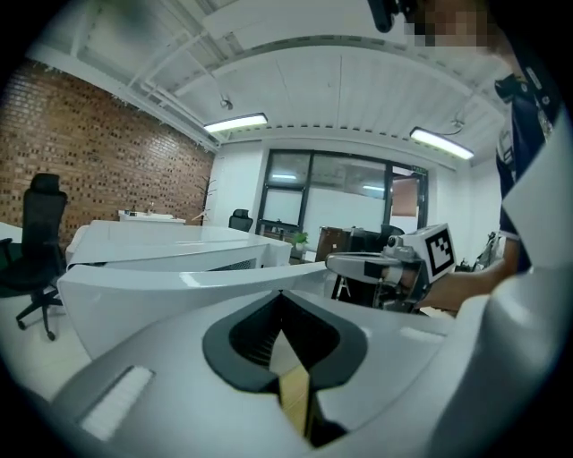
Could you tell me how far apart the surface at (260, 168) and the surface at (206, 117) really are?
158 centimeters
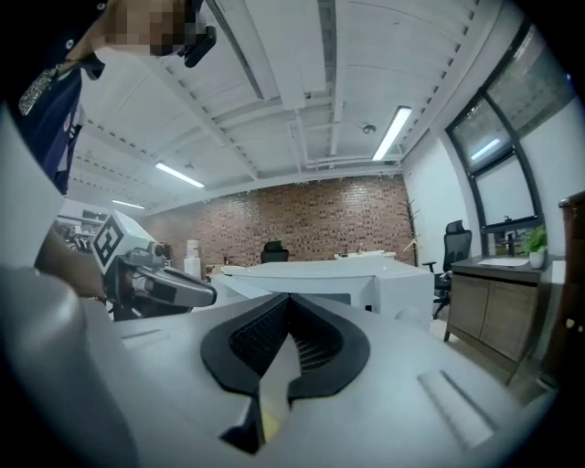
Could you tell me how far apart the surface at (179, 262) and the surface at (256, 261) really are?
281 centimeters
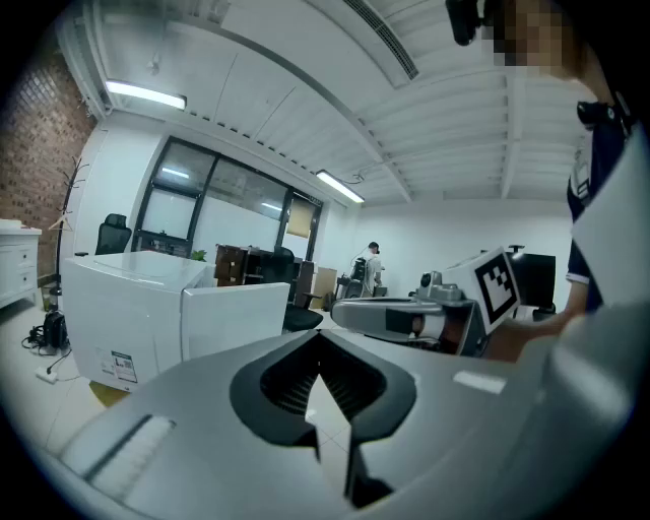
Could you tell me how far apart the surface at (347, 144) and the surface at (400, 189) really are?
125 centimeters
